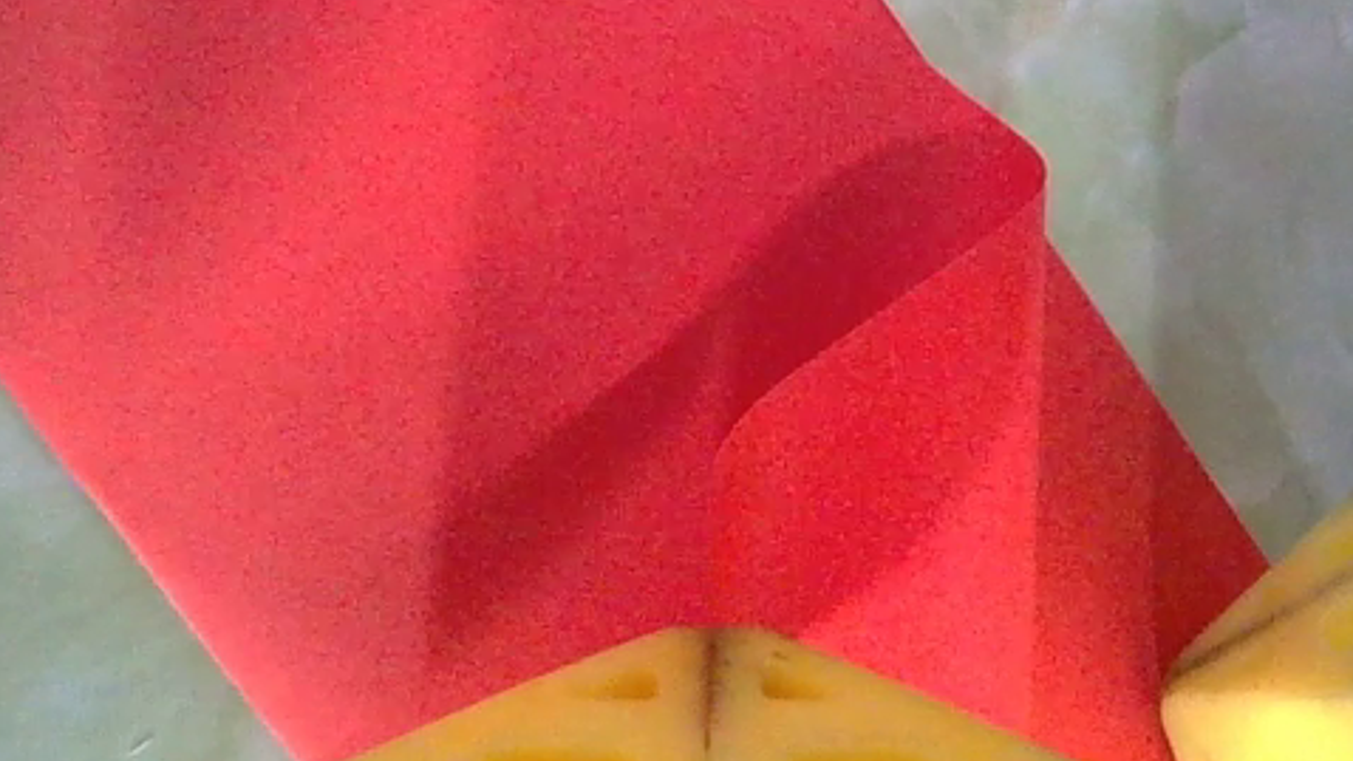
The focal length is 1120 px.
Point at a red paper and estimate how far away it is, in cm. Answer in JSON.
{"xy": [335, 38], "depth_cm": 10.7}
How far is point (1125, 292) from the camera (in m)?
0.140
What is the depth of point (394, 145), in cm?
10.7
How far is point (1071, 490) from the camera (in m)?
0.130
